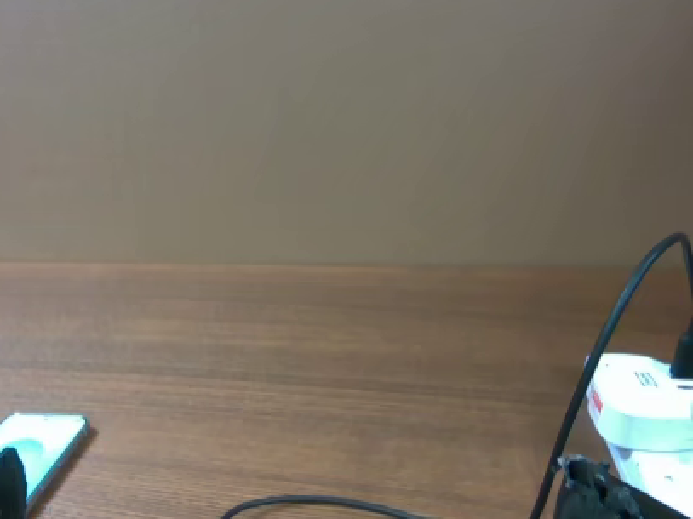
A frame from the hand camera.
Question: If we only count the gripper's forward direction, how far is the phone at [46, 436] from the fingertips?
[1] 394mm
[2] 666mm
[3] 138mm
[4] 233mm
Answer: [4] 233mm

Question: Checking alignment with the phone at [46, 436]: does the arm go left or right?
[1] right
[2] left
Answer: [2] left

